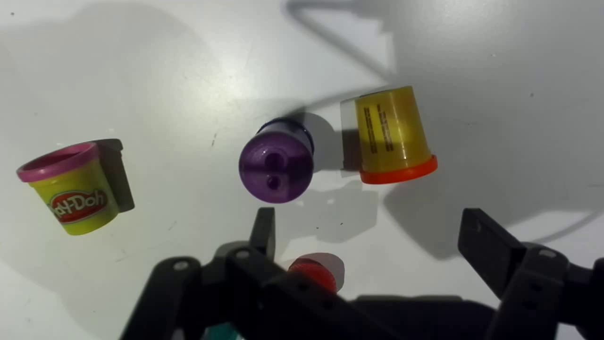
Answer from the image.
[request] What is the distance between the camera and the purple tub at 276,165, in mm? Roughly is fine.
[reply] Around 202 mm
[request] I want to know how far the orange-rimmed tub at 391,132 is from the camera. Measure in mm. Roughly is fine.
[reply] Around 213 mm
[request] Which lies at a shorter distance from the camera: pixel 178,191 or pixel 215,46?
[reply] Pixel 215,46
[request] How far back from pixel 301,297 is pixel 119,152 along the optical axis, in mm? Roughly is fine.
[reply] Around 181 mm
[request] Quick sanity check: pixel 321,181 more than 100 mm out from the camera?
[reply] Yep
